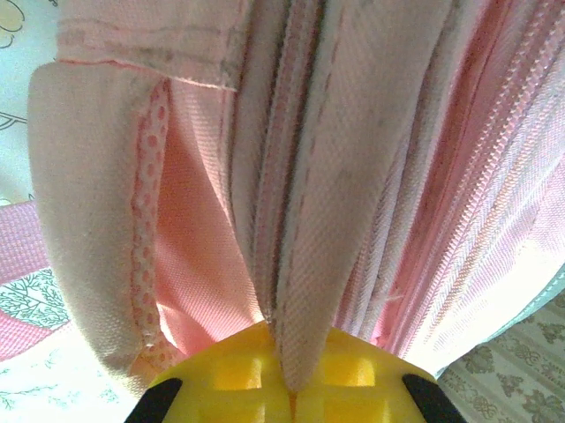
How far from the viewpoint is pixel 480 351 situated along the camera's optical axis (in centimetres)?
75.2

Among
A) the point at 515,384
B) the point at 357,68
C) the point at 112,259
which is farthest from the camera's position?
the point at 515,384

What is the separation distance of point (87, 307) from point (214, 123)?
58mm

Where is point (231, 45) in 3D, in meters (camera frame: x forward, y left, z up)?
(0.069, 0.011, 0.034)

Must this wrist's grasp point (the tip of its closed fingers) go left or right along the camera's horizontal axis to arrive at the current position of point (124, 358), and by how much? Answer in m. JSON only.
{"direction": "left", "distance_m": 0.045}

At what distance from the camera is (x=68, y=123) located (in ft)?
0.265

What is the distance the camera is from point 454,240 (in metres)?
0.102

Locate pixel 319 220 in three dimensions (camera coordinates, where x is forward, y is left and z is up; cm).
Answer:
(6.8, -0.7, -0.2)

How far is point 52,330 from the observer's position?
189mm

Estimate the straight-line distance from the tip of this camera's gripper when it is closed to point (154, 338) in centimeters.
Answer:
3.8

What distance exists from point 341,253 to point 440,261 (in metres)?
0.052

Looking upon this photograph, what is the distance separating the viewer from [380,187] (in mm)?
69

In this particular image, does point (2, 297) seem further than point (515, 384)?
No

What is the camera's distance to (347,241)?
0.227ft

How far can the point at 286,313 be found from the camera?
72mm

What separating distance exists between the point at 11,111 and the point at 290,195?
5.30 inches

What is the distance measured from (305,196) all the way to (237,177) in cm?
1.8

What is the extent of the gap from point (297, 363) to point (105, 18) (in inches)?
3.45

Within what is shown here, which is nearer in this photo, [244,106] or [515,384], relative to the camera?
[244,106]

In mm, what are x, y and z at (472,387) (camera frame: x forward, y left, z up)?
(724, -398, -374)

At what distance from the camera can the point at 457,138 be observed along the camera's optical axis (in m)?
0.092

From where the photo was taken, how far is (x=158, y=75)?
0.076 meters

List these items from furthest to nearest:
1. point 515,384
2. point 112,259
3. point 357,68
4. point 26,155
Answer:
point 515,384 > point 26,155 > point 112,259 > point 357,68

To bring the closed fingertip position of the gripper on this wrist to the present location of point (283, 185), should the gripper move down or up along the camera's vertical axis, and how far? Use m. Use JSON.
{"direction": "up", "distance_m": 0.040}

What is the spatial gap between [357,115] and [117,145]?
54mm

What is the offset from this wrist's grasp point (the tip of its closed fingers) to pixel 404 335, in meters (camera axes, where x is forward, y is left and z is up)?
(0.022, -0.039, -0.008)
